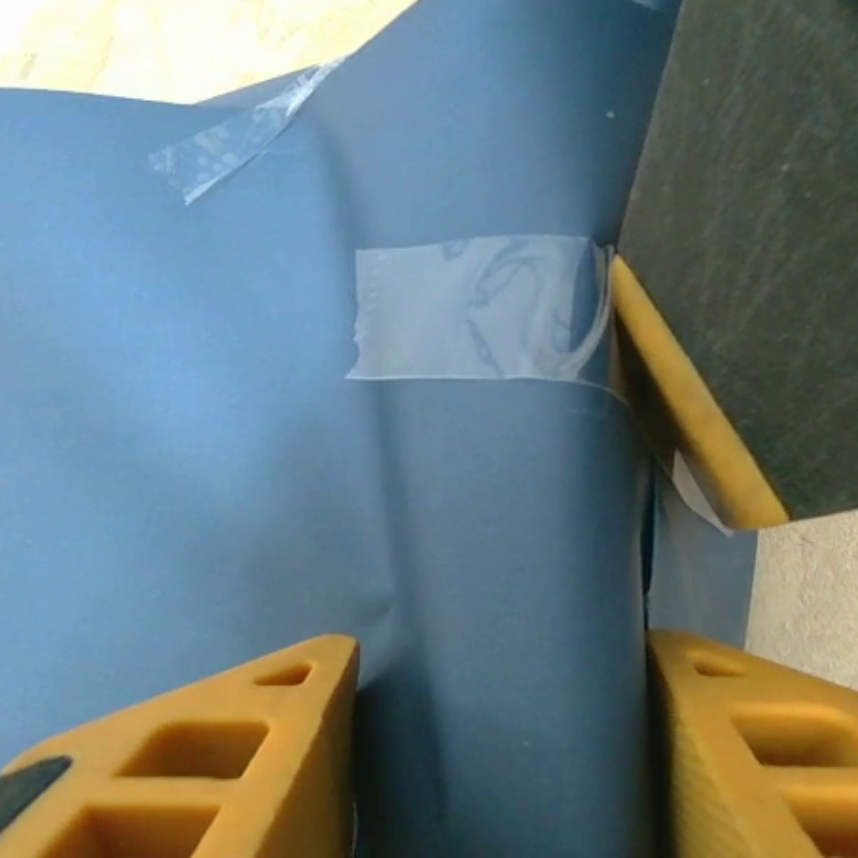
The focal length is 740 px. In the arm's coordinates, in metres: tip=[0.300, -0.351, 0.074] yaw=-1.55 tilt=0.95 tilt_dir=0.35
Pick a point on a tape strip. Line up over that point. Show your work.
Tape strip: pixel (487, 307)
Spot straight below the gripper: (500, 668)
Gap right in the picture ≈ 0.007 m
Gap up in the picture ≈ 0.040 m
Picture right, in the arm's axes = (cos(yaw), sin(yaw)) = (cos(-1.55), sin(-1.55)) = (0.021, -1.000)
Picture up, in the arm's axes = (-sin(yaw), cos(yaw)) = (1.000, 0.021)
Move = gap right · picture right + gap up · picture up = 0.007 · (0.021, -1.000) + 0.040 · (1.000, 0.021) = (0.040, -0.006) m
Target = tip + move = (0.300, -0.351) + (0.040, -0.006) = (0.340, -0.357) m
Distance to move = √(0.040² + (-0.006)²) = 0.040 m
Already lined up (within 0.02 m)? 0.040 ≥ 0.02, so no
